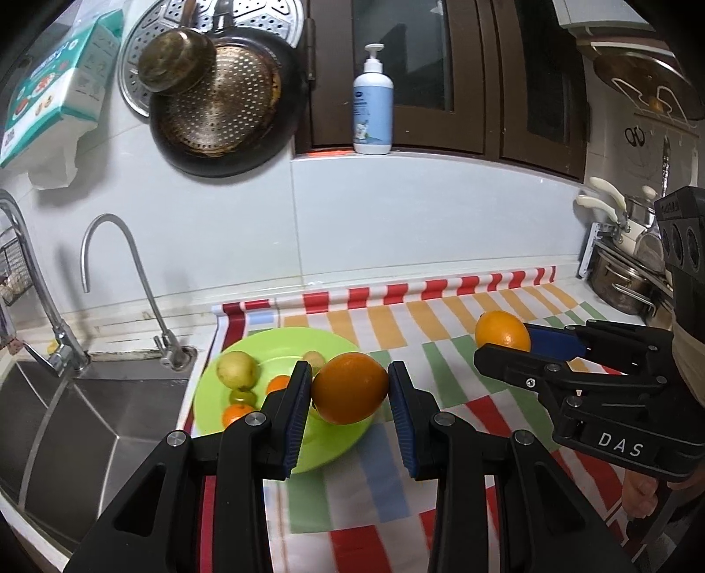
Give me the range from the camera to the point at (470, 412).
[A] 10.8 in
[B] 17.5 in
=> A
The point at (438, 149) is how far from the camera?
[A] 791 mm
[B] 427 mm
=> B
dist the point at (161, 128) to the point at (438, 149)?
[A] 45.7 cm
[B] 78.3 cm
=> A
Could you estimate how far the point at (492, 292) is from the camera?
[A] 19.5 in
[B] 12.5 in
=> A
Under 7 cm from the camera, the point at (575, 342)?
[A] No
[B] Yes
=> A
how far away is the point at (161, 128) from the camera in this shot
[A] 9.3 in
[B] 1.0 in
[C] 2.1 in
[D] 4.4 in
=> A
